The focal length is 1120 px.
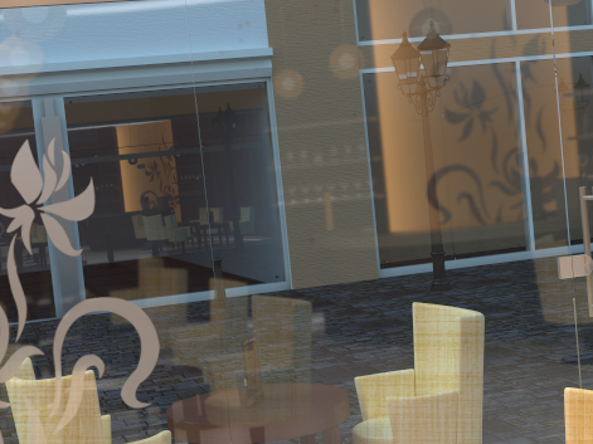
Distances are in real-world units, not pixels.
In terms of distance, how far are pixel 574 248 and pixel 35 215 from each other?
239 cm

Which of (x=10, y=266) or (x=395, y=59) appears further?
(x=395, y=59)

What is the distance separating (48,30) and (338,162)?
1.31 metres

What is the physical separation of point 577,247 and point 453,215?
2.03 ft

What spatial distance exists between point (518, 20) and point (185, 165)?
5.32 ft

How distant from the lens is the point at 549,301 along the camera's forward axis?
16.6 feet

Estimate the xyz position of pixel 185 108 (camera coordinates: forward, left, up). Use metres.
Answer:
(4.57, 0.45, 0.46)

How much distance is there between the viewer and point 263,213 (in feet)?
15.3

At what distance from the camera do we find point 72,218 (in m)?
4.45

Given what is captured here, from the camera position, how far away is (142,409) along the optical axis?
4537 millimetres

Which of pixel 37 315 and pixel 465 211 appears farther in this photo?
pixel 465 211

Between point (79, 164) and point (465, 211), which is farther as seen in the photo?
point (465, 211)

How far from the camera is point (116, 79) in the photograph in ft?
14.7

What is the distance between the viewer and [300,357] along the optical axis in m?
4.72

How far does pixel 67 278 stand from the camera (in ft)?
14.6

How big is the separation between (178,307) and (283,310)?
45cm

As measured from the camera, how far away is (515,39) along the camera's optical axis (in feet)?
16.3

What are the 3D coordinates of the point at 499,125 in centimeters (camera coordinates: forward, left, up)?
(496, -89, 43)

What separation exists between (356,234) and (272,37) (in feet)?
2.97

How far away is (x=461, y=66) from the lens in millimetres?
4906

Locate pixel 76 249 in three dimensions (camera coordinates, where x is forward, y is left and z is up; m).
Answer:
(4.45, 0.88, -0.11)
